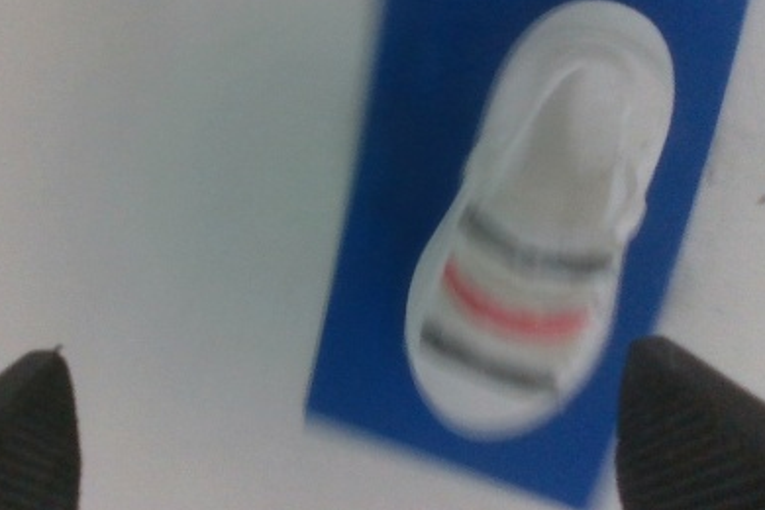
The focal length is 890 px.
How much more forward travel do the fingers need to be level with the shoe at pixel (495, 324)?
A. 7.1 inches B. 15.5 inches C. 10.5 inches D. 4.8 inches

D

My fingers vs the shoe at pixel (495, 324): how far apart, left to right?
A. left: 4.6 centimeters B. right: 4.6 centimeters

B

